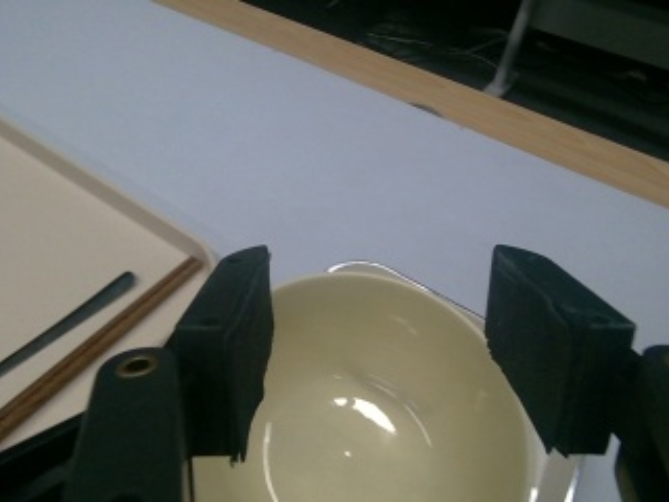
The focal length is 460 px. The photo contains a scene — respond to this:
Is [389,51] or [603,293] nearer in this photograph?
[603,293]

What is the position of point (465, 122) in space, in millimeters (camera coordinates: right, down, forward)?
(122, -120, 422)

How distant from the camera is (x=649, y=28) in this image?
135.4 centimetres

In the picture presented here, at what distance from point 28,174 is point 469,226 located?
0.996 feet

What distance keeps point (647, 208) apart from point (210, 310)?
0.369 m

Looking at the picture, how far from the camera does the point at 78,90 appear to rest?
382mm

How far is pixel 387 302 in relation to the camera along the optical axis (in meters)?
0.196

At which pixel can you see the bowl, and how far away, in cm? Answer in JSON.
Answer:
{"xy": [379, 400], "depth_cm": 21.5}

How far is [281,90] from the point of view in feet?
1.315

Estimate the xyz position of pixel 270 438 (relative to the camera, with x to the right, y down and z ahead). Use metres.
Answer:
(-0.028, 0.083, 0.202)

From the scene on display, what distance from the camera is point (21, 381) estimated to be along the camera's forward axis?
0.726 ft

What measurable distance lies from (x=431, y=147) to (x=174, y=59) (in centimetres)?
25.2

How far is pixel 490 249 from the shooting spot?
29.9 cm

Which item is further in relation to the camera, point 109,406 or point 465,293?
point 465,293

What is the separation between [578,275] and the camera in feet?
0.946

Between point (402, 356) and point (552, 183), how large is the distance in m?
0.220

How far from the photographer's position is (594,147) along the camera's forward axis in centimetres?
41.4

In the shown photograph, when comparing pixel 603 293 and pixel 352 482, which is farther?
pixel 603 293
